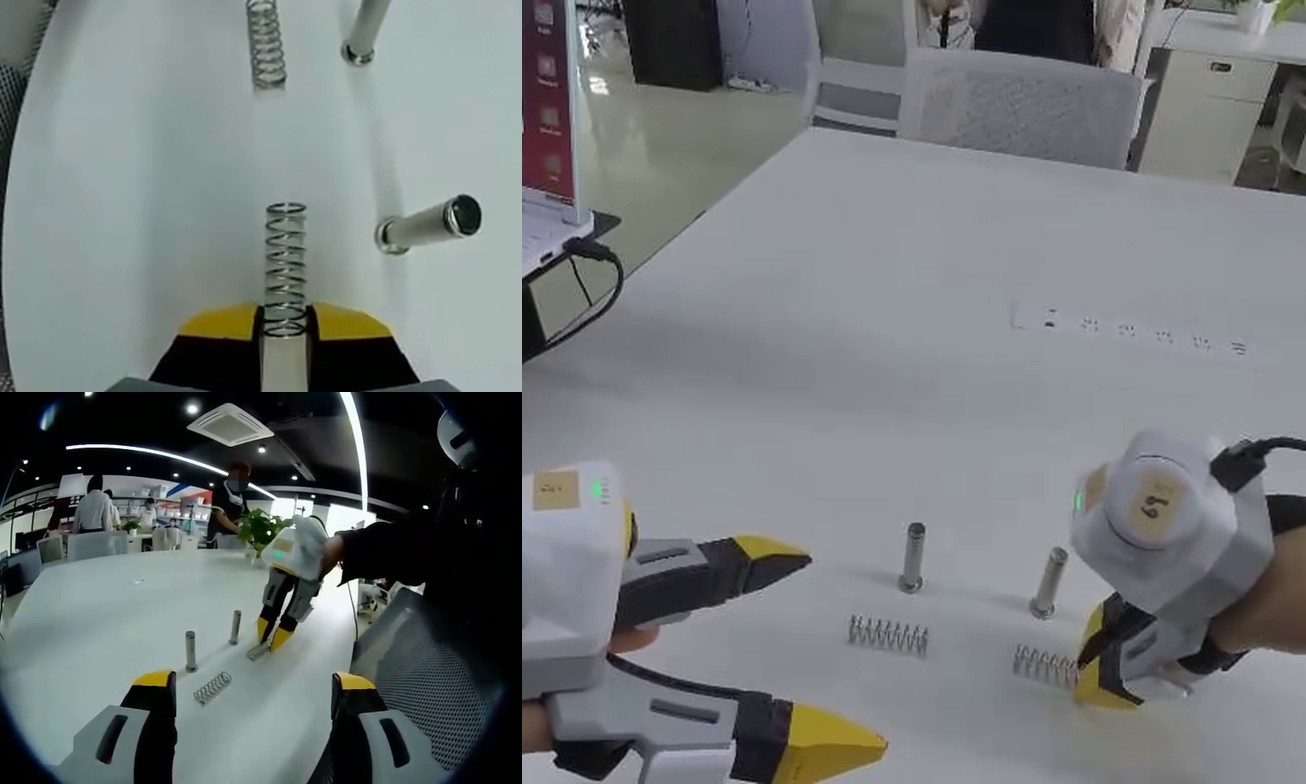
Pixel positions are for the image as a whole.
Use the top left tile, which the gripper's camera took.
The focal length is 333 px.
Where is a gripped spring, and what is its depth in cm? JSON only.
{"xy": [286, 254], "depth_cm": 12.9}
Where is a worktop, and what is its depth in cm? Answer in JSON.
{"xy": [151, 262], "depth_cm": 12.9}
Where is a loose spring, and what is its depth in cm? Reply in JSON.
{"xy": [264, 38], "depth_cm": 16.1}
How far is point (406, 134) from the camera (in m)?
0.147
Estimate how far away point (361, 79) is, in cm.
15.7
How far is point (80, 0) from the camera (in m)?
0.179
